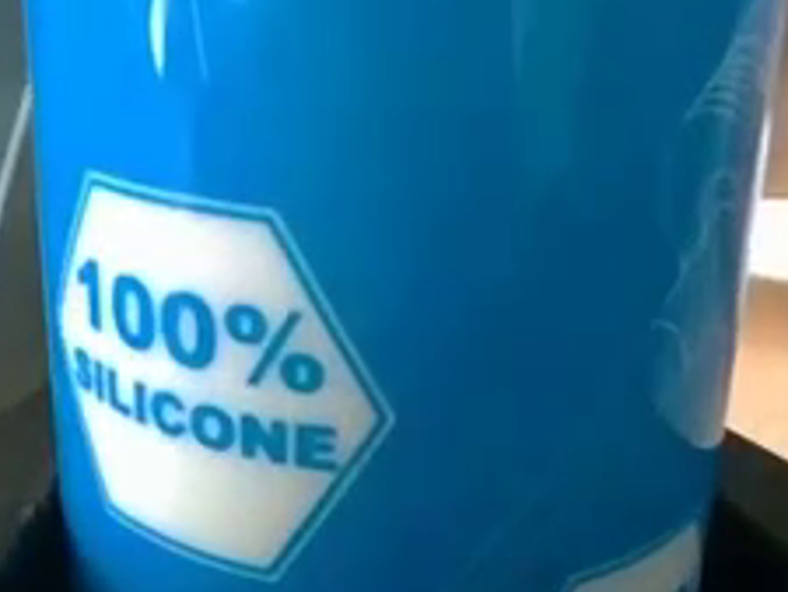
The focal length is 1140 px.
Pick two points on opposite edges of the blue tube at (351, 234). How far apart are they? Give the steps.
True size ≈ 4.2 cm
Endpoints: (43, 234), (740, 234)
Size in pixels = 740 - 43 = 697 px
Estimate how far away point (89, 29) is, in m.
0.062
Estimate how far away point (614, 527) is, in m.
0.067
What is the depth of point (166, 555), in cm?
6.8
